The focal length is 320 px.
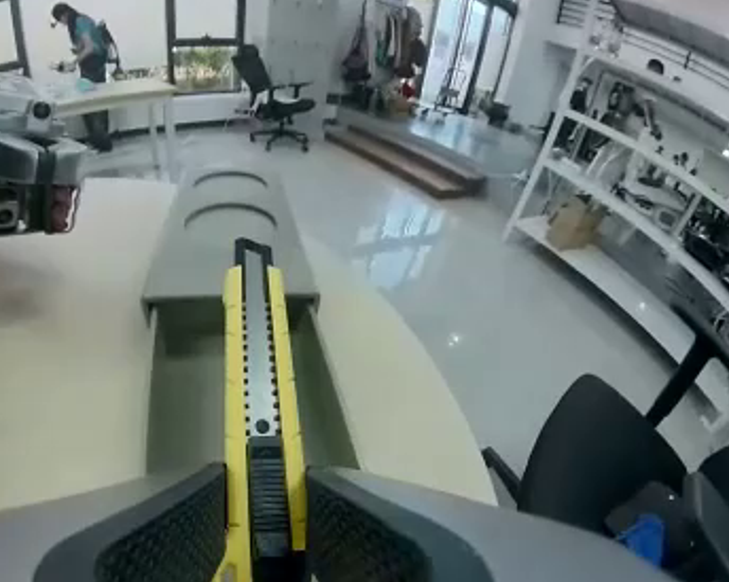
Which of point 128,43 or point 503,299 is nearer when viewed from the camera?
point 503,299

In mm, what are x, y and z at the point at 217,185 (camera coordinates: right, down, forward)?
(-152, -118, 310)

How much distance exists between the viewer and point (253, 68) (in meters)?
2.806

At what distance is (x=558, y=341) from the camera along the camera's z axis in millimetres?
1716

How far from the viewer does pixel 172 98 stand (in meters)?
1.376

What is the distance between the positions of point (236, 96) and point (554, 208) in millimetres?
3651

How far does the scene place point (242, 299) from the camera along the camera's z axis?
12.5 centimetres

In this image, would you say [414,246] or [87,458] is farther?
[414,246]

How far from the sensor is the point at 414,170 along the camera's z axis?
9.801 ft

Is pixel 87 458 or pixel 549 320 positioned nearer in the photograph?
pixel 87 458

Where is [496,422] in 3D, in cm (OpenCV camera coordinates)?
(54.3, 50.3, 123.0)

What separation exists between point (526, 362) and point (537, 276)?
0.892 m

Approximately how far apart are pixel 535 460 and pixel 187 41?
184.25 inches

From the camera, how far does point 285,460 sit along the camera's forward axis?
10.2 cm

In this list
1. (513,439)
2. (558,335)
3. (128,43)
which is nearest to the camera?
(513,439)

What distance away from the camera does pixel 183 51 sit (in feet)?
9.603

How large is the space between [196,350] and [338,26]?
4.476 m

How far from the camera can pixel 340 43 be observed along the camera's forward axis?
3.714 metres

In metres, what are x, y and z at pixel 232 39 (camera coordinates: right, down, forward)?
(-1.431, -3.228, 3.220)

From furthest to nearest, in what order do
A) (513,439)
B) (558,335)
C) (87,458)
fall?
(558,335), (513,439), (87,458)

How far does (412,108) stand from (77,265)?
5.348 m

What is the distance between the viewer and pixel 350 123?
3799 mm

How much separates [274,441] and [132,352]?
17.5cm
